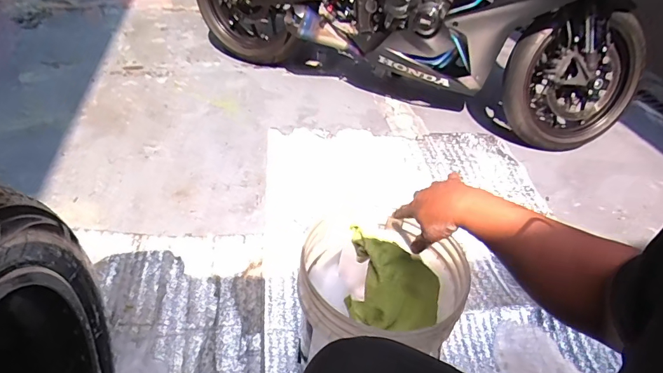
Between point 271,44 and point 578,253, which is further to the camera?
point 271,44

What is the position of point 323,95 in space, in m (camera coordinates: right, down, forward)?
(-0.033, -0.399, 1.841)

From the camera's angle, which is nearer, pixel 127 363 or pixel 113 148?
pixel 127 363

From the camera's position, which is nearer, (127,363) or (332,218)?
(127,363)

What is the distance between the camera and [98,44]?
6.637 feet

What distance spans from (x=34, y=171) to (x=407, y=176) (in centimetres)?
123.3

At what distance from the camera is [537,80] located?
5.421 feet

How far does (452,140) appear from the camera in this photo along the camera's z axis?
1.68m

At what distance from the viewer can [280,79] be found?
1.93 meters

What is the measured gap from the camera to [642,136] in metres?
1.83

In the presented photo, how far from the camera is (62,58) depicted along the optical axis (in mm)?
1897

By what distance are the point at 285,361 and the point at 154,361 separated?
0.29m

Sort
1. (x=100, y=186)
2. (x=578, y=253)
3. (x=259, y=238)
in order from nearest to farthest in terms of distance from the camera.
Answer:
(x=578, y=253) → (x=259, y=238) → (x=100, y=186)

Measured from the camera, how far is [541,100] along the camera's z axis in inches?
68.53

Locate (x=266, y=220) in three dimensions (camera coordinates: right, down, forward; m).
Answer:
(-0.201, 0.108, 1.260)

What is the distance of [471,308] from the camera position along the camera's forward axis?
1.03 meters

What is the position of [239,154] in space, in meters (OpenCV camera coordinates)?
(-0.331, -0.114, 1.498)

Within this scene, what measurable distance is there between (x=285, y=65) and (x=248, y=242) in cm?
108.9

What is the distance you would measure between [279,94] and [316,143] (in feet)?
1.27

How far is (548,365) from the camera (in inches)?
37.58

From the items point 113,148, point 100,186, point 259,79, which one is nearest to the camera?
point 100,186

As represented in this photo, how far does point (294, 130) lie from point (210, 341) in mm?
904

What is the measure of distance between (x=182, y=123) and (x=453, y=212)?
4.387 ft
